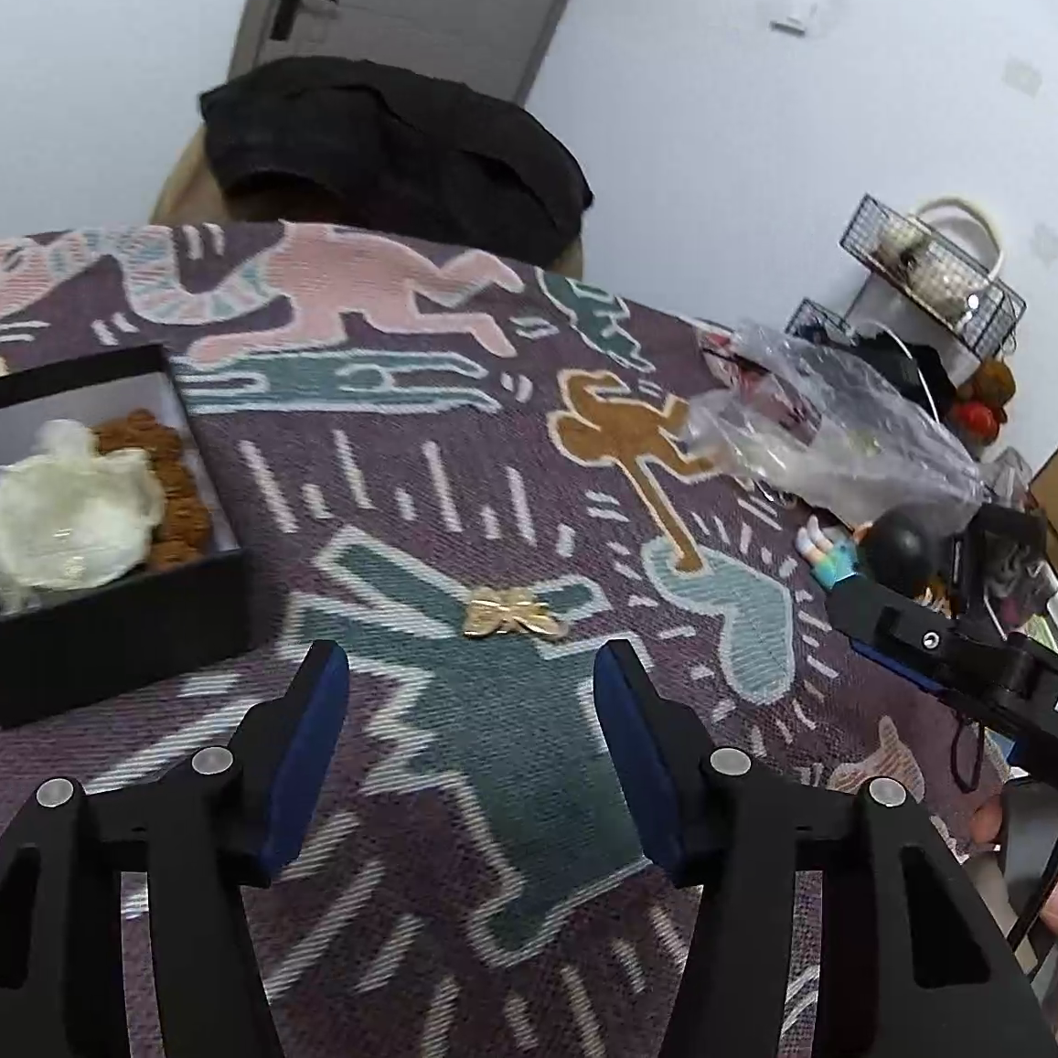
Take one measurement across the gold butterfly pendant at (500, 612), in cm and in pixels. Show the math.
Physical size ~ 3.8 cm
Edges: (466, 612), (553, 614)
Apparent size = sqrt((553 - 466)**2 + (614 - 612)**2) = 87 px
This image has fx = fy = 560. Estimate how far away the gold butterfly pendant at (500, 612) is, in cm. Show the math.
Distance = focal length * physical size / apparent size = 560 * 3.8 / 87 = 24.5 cm
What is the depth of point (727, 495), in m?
0.370
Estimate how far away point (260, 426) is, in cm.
27.0
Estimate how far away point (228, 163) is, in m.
0.447
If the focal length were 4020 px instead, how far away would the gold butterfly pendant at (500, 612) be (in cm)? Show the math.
Distance = focal length * physical size / apparent size = 4020 * 3.8 / 87 = 175.6 cm
